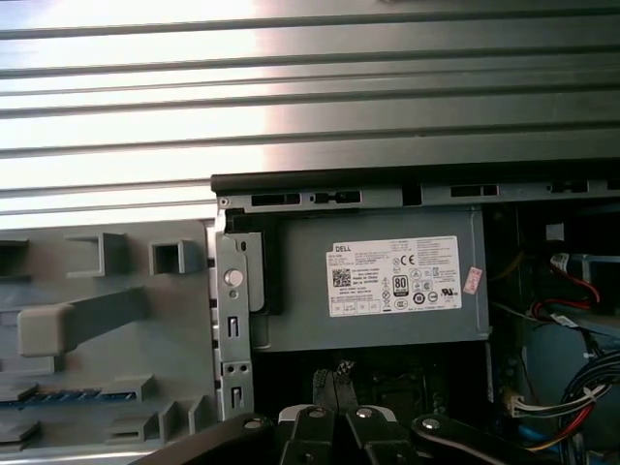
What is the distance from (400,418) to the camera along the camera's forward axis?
354 mm

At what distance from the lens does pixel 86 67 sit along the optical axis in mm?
381

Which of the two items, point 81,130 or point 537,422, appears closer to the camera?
point 537,422

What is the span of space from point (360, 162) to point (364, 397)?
0.23 metres

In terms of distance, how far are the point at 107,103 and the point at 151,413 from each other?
0.31 meters

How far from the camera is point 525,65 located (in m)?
0.39

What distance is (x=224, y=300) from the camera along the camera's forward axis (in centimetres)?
20.7

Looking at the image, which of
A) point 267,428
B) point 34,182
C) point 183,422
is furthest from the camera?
point 34,182

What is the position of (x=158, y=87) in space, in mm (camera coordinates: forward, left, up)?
(381, 150, 150)

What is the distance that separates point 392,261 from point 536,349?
0.803 feet

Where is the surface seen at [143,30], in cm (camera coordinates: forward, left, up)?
(38.3, 16.6, 20.9)

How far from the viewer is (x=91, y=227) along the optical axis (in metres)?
0.37

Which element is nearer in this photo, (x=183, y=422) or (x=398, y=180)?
(x=398, y=180)

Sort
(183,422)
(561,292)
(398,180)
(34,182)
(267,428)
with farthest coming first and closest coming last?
(34,182) → (183,422) → (561,292) → (398,180) → (267,428)

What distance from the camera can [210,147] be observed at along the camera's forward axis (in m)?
0.38

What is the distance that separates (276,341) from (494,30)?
383 mm

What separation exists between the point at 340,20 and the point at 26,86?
0.32 metres

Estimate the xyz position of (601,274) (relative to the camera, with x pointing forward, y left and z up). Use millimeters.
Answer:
(297, -229, -29)

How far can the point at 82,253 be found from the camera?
369 millimetres

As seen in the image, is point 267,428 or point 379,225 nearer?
point 267,428

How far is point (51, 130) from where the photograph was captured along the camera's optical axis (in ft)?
1.24

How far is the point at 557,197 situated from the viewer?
21.6cm

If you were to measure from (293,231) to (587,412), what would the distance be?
0.29m
